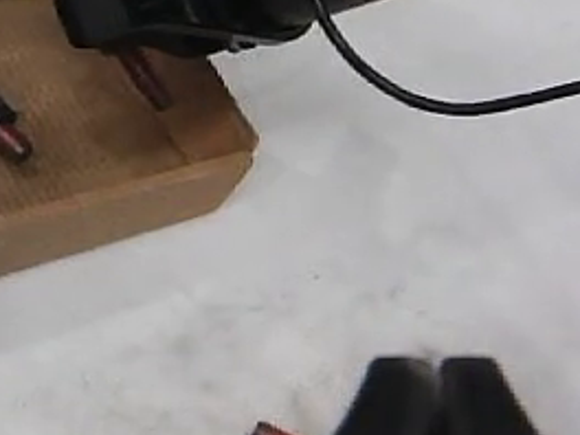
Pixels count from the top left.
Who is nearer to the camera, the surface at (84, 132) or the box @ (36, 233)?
The box @ (36, 233).
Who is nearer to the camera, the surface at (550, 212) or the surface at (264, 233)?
The surface at (264, 233).
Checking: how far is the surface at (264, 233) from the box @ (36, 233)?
0.108 meters.
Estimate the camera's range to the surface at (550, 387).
0.477 meters.
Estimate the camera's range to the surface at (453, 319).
0.478 meters.
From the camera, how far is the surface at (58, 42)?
0.483 meters.
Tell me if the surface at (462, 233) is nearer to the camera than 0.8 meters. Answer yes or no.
Yes.
